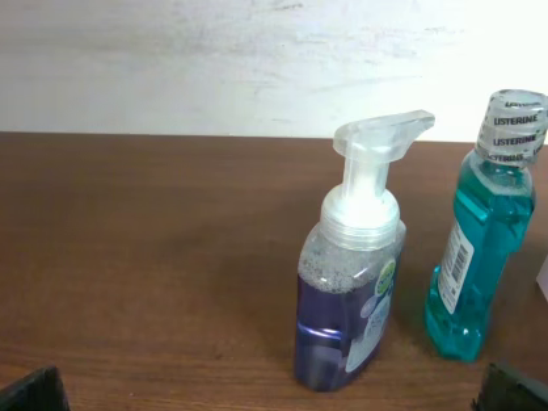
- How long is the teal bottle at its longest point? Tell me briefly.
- Approximately 17.2 cm.
